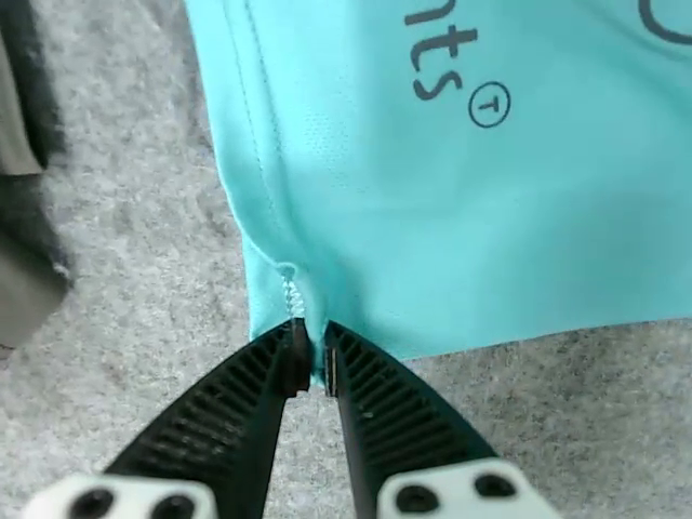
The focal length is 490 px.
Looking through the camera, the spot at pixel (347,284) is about 16.0 cm away.
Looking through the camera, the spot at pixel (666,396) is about 19.3 cm away.
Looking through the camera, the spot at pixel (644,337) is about 18.3 cm away.
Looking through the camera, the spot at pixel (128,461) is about 8.1 cm away.
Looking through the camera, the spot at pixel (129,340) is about 18.2 cm away.
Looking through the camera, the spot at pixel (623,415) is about 19.6 cm away.
